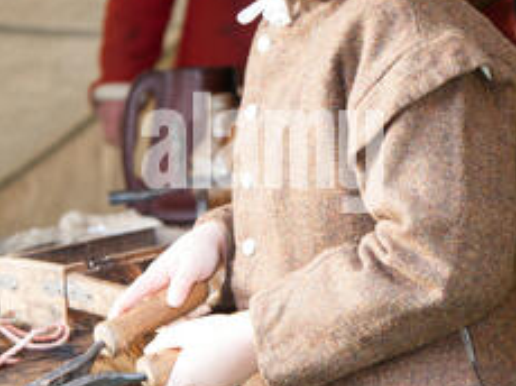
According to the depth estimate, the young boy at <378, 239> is 1.22 meters from the camera.
